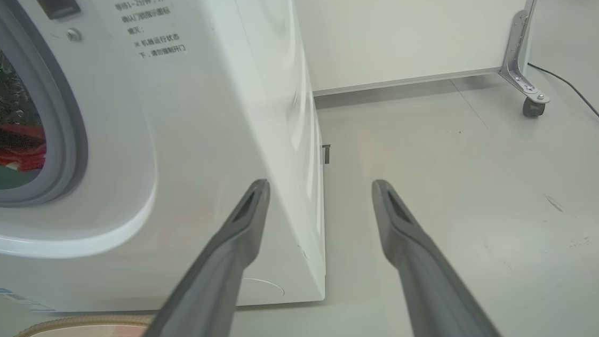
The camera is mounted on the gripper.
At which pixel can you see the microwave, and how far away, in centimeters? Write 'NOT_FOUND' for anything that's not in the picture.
NOT_FOUND
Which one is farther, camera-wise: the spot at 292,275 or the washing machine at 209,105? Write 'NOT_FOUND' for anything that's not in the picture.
spot at 292,275
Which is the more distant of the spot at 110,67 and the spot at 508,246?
spot at 508,246
